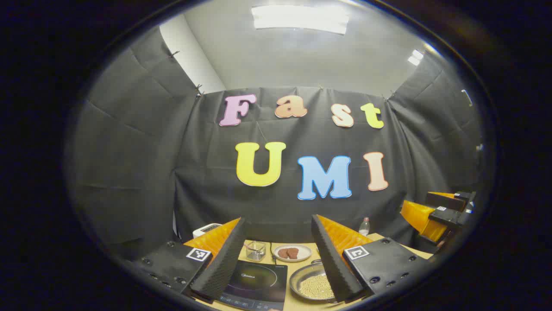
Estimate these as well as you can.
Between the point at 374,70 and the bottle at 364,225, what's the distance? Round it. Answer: 262 centimeters
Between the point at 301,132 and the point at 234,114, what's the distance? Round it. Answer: 59 centimeters
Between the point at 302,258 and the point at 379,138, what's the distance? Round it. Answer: 114 centimeters
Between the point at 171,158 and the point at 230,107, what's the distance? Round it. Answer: 71 centimeters
